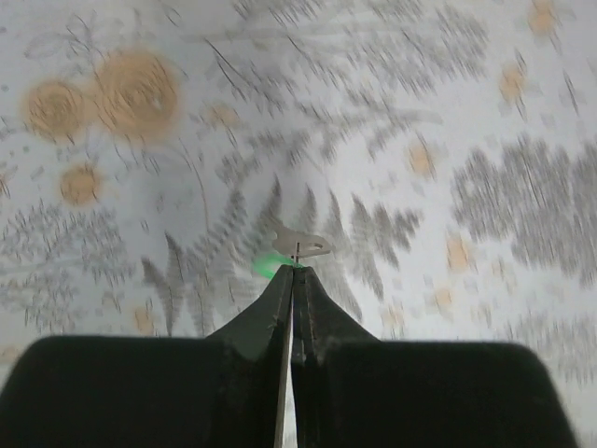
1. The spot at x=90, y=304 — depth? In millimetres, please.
202 millimetres
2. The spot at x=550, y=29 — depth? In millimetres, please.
187 millimetres
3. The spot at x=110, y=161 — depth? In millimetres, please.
189 millimetres
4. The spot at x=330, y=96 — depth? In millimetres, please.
188 millimetres
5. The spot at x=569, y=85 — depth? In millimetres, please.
193 millimetres
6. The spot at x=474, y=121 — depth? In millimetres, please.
194 millimetres
